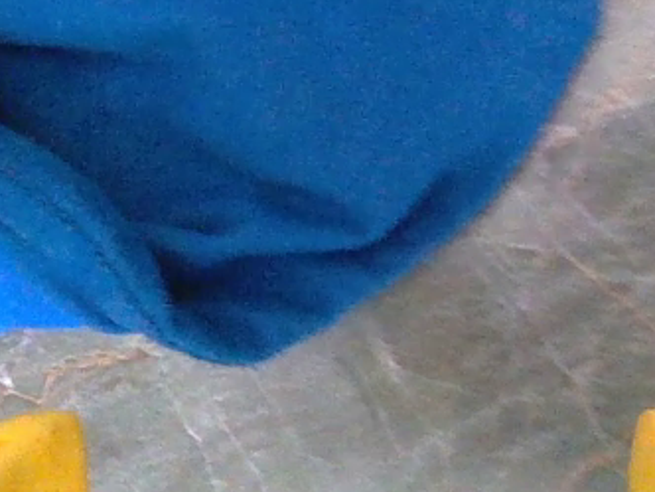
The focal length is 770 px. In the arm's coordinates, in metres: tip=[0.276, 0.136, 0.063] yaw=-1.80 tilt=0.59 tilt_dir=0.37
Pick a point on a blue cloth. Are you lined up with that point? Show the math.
Blue cloth: pixel (135, 22)
Going straight down, the gripper lands at: (453, 357)
Offset right in the picture ≈ -0.051 m
Offset up in the picture ≈ 0.059 m
Picture right, in the arm's axes = (cos(yaw), sin(yaw)) = (cos(-1.80), sin(-1.80)) = (-0.227, -0.974)
Picture up, in the arm's axes = (-sin(yaw), cos(yaw)) = (0.974, -0.227)
Move = offset right × picture right + offset up × picture up = -0.051 × (-0.227, -0.974) + 0.059 × (0.974, -0.227) = (0.069, 0.036) m
Goal = tip + move = (0.276, 0.136) + (0.069, 0.036) = (0.345, 0.172) m
Length of the move = √(0.069² + 0.036²) = 0.078 m
Lined up (within 0.02 m)? 0.078 ≥ 0.02, so no
